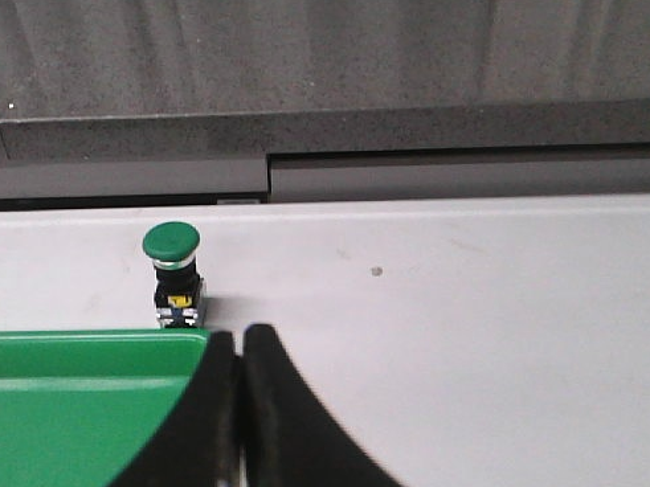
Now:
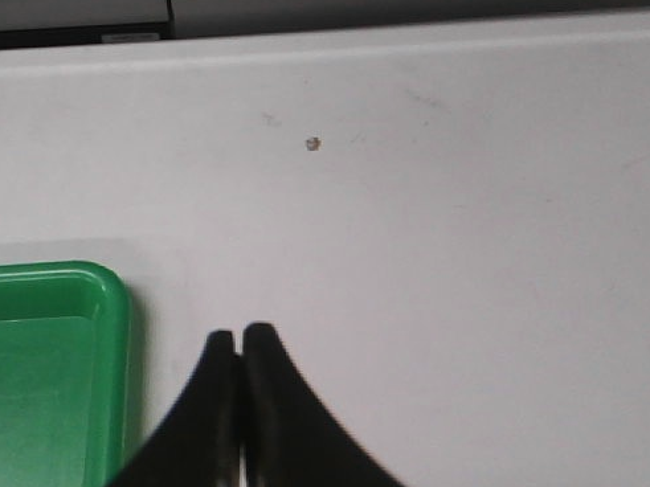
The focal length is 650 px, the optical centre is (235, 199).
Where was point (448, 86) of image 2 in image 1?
[484, 240]
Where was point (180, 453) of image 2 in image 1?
on the gripper
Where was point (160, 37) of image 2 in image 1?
[260, 202]
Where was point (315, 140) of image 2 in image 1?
[379, 269]
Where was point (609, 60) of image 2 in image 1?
[618, 227]
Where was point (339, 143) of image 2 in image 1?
[397, 272]
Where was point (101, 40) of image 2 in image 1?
[216, 202]
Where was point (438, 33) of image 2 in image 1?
[476, 205]
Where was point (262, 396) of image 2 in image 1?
on the gripper
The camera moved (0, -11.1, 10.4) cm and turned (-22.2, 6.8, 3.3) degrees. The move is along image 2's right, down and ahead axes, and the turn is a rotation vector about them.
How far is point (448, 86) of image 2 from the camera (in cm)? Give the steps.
Same point in image 1: (484, 240)
Lens distortion: small
With the camera's turn undone = (484, 240) rotated by (22.2, -6.8, -3.3) degrees = (404, -29)
Disparity in y = -29 - 86 = -115 px
Pixels from centre = -29 - 199 = -228 px
Depth = (focal length · move down - pixels from centre · move ahead) / disparity = (650 · (-11.1) - (-228) · 10.4) / (-115) = (-7215 - (-2371.2)) / (-115) = -4843.8 / (-115) = 42.1 cm
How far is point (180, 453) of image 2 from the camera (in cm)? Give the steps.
Same point in image 1: it moves with the camera, so can't triangulate
Depth ≈ 7.5 cm
